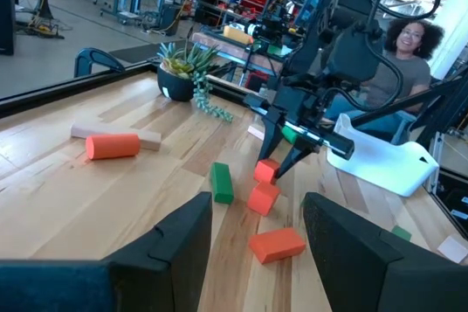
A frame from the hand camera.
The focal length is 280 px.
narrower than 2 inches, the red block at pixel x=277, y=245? Yes
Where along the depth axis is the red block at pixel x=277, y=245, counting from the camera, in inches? It's 12.2 inches away.
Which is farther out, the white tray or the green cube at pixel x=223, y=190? The white tray is the farther one.
